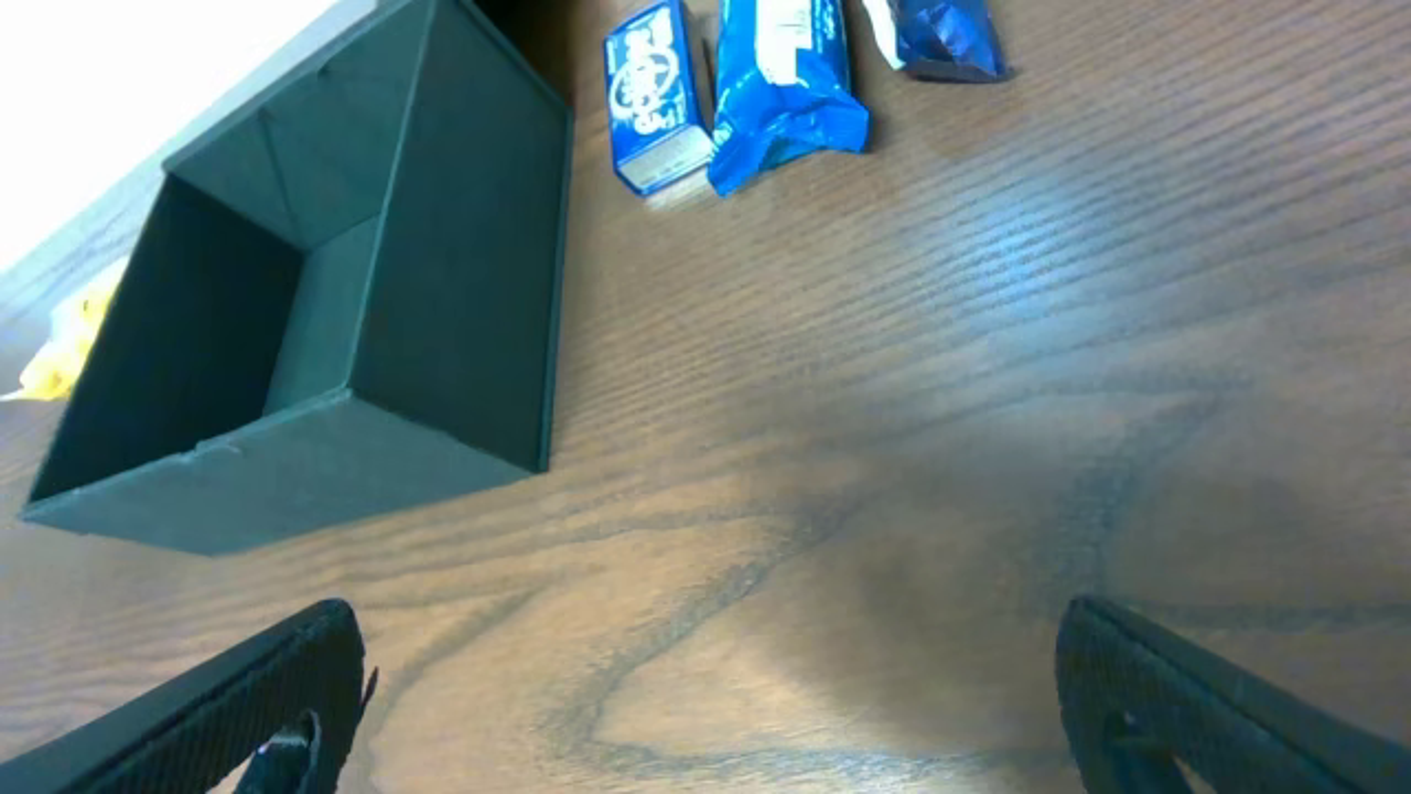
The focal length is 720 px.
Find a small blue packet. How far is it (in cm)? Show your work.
Position in the image: (790, 113)
Opposite edges: (717, 98), (852, 98)
Size in pixels = 852 - 717 = 135 px
Actual size ≈ 4.2 cm
Depth = focal length * actual size / size in pixels = 720 * 4.2 / 135 = 22.4 cm
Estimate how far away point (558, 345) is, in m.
0.28
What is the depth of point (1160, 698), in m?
0.07
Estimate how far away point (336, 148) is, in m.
0.34
